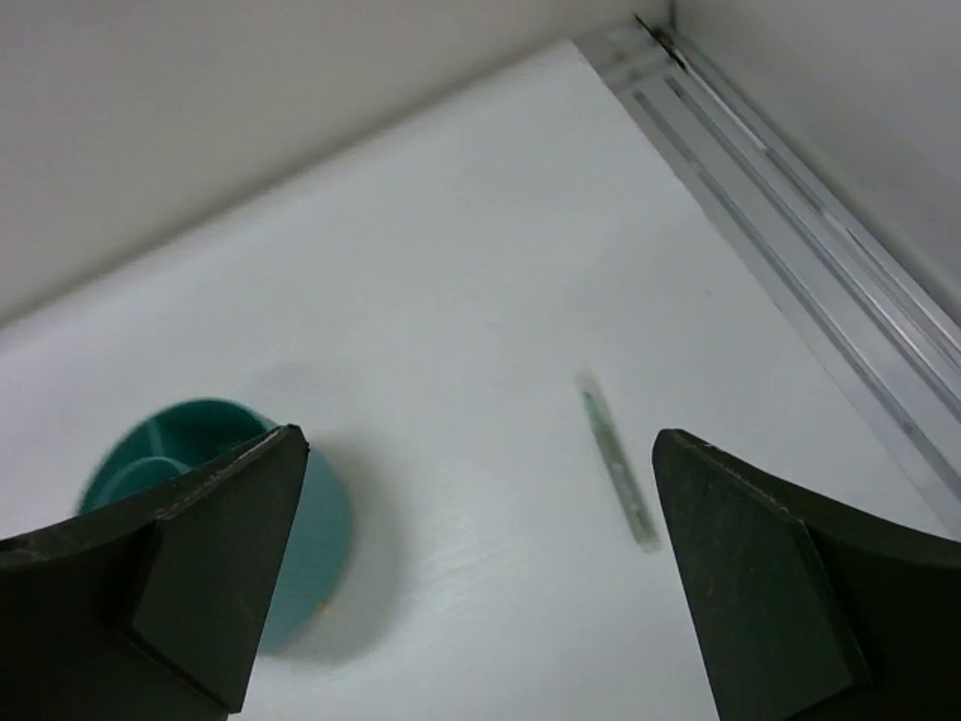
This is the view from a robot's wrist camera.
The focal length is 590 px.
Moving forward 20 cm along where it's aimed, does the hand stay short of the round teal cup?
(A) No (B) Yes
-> (A)
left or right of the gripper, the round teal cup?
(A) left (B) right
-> (A)
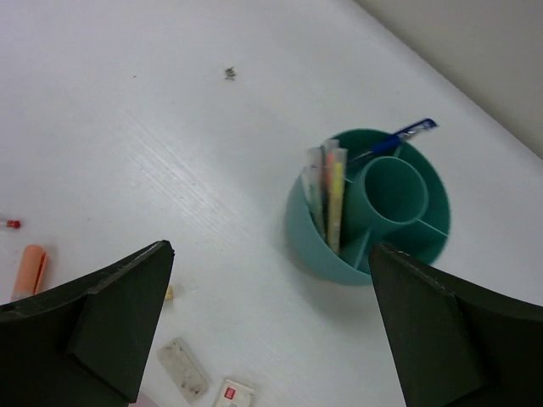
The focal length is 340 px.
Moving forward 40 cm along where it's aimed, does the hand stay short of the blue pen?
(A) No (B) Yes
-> (A)
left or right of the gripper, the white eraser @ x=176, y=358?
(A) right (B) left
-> (B)
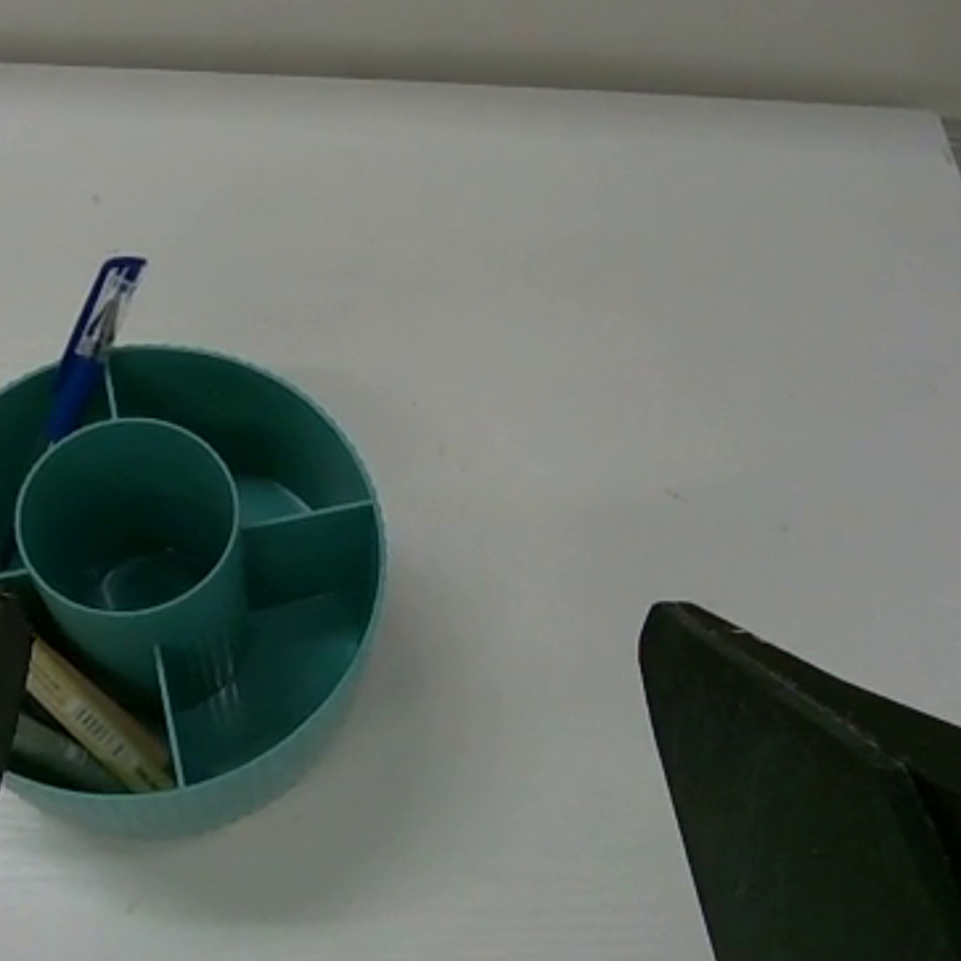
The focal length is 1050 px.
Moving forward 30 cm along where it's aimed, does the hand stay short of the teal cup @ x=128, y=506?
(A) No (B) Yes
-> (A)
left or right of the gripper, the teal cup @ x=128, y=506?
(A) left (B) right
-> (A)
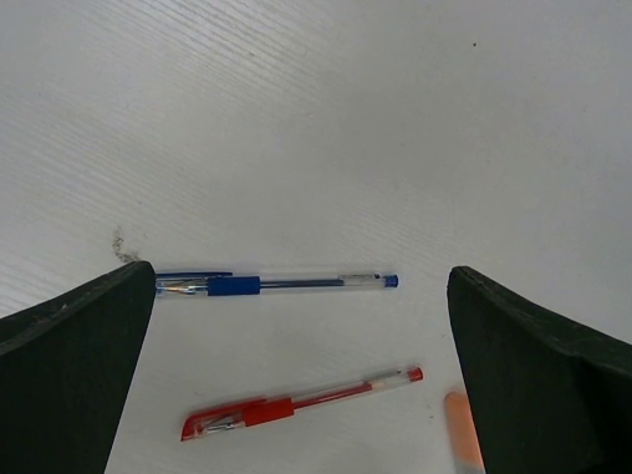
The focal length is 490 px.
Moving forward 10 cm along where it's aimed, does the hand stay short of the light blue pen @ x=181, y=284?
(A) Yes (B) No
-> (B)
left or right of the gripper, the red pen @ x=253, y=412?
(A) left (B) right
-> (A)
